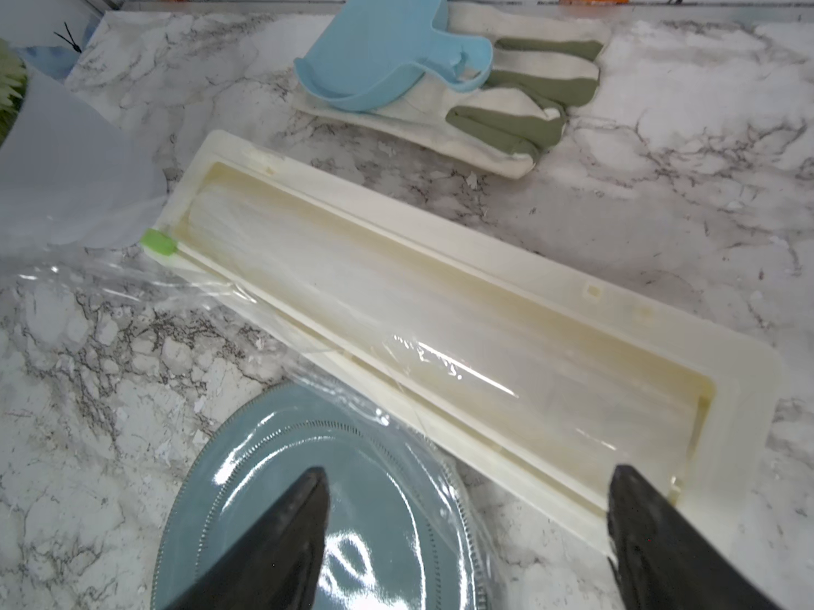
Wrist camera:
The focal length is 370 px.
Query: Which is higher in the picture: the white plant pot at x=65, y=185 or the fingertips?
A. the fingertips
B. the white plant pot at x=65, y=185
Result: B
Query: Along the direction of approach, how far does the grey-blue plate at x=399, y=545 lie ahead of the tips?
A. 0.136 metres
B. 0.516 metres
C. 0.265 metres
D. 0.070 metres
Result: D
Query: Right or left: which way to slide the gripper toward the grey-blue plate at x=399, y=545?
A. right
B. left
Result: B
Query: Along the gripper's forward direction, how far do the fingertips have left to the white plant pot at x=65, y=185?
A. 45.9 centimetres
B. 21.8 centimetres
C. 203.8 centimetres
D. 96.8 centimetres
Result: B
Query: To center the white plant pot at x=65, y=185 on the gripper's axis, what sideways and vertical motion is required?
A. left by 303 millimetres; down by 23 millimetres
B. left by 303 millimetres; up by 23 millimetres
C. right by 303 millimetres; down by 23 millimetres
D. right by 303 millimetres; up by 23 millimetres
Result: B
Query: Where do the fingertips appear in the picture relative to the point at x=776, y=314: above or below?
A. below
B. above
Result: A
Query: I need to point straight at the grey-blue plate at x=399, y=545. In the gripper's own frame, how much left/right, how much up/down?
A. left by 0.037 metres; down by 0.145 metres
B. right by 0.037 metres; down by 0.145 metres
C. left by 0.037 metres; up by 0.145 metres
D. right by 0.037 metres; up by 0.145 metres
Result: A
